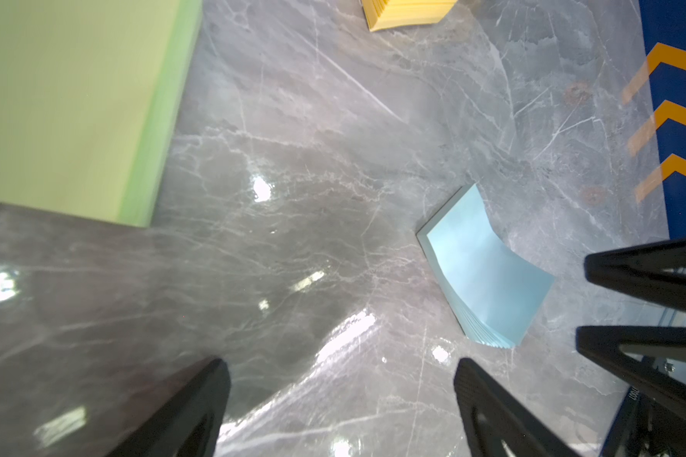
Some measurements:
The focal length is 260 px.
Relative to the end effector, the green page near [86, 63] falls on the left.
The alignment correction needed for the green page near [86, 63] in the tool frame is 6.6cm to the left and 9.3cm up.
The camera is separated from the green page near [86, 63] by 6.6cm.
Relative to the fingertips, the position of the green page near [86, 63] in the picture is higher.
